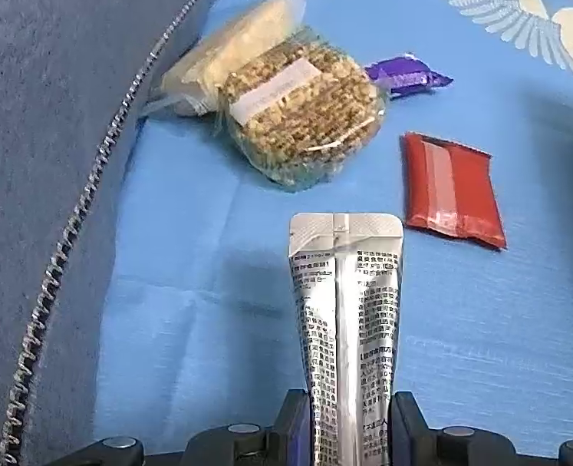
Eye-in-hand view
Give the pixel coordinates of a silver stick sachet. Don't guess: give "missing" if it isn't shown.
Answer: 348,338
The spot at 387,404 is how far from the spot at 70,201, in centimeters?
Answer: 13.3
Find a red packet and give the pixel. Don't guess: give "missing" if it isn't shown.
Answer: 452,190
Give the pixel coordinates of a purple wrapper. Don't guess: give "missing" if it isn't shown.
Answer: 408,77
